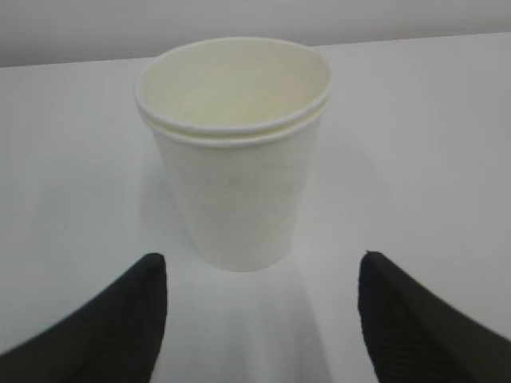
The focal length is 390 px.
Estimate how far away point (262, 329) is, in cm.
15.9
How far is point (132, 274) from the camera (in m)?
0.102
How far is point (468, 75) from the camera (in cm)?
32.8
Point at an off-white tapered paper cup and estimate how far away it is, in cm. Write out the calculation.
Pixel: (231, 107)
Endpoints: (193, 242), (245, 38)
Apparent size = √((245 − 193)² + (242 − 38)²) = 211 px
Actual size ≈ 9.3 cm
Distance = focal length × actual size / apparent size = 390 × 9.3 / 211 = 17.2 cm
